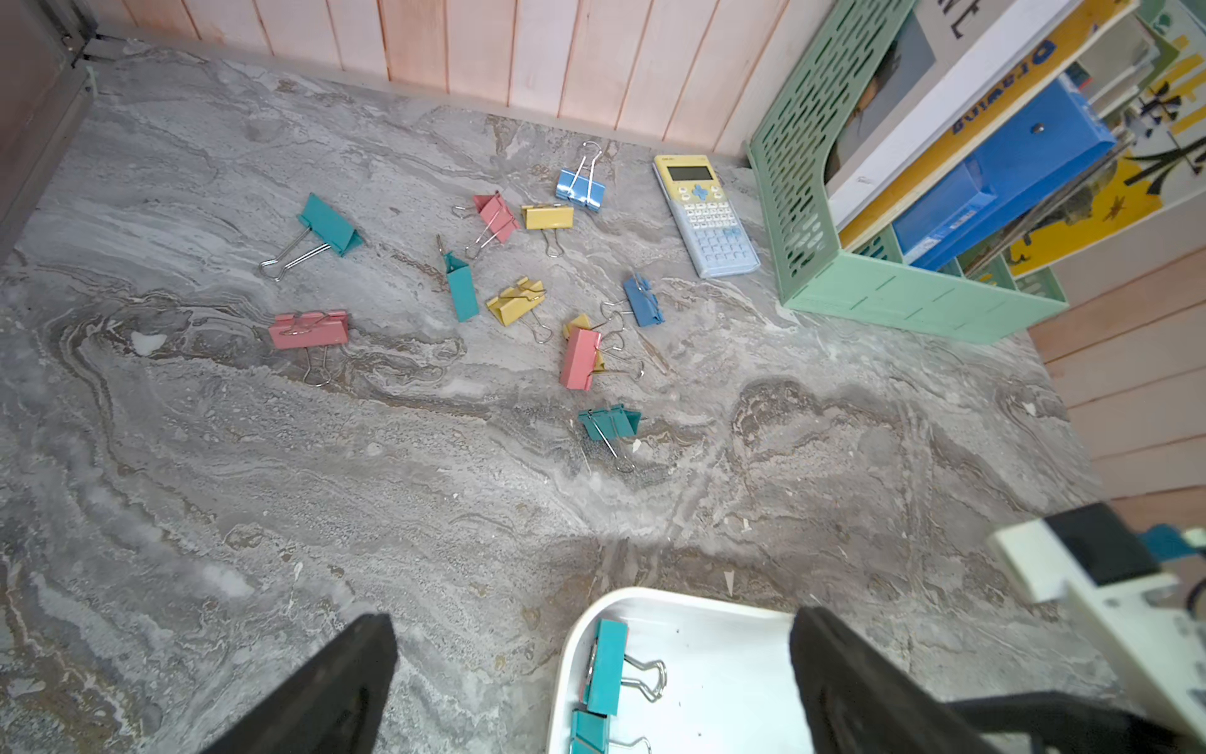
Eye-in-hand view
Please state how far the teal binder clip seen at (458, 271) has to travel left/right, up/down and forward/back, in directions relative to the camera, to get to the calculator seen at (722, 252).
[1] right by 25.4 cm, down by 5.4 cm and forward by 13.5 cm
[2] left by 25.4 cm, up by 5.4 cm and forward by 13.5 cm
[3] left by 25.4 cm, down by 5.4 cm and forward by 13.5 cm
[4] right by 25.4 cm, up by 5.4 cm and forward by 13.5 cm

[4]

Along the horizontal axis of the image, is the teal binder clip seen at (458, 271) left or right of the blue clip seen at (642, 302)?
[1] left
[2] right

[1]

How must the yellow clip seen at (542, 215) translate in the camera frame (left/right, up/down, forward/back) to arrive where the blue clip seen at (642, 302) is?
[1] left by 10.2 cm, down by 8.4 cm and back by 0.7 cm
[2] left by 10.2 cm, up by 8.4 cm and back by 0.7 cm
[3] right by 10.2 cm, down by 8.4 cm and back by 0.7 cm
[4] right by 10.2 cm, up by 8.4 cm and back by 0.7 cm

[3]

